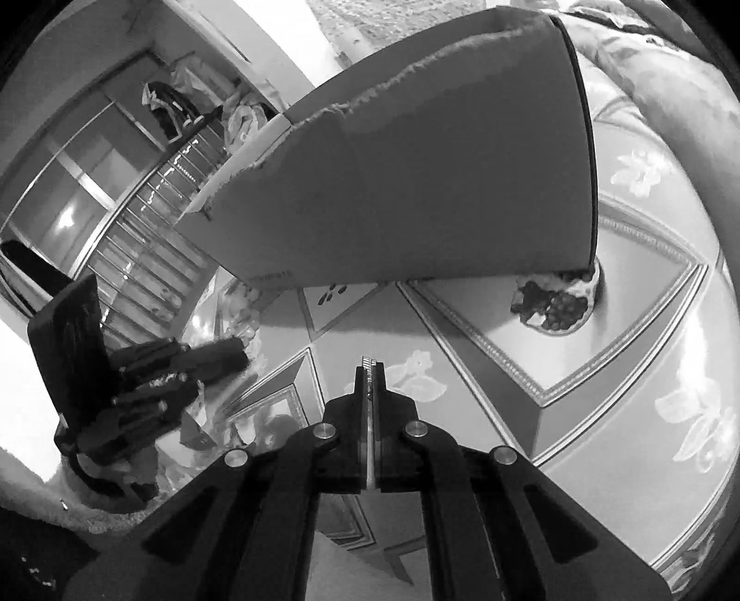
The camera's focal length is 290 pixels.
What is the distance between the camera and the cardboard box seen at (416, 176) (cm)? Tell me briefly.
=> Roughly 10.2 centimetres from the viewpoint.
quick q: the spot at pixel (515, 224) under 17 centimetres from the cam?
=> Yes
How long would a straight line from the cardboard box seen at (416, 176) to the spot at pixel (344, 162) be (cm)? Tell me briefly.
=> Around 3.0 centimetres.
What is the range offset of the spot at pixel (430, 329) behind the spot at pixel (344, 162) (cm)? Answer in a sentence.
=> That's about 4.4 centimetres.
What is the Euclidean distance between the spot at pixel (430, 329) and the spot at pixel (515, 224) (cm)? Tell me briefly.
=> Roughly 7.1 centimetres.
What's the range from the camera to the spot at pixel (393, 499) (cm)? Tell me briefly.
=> Maybe 10.9 centimetres.
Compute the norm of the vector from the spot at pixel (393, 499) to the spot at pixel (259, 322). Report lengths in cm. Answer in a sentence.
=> I'd say 19.6 centimetres.
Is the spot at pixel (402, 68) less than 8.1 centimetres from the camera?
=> No
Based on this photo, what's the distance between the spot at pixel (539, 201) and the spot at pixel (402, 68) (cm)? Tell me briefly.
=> About 15.2 centimetres.
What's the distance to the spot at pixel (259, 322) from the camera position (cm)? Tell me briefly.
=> 25.3 centimetres.
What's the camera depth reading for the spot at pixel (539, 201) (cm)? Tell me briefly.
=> Somewhere near 9.0 centimetres.
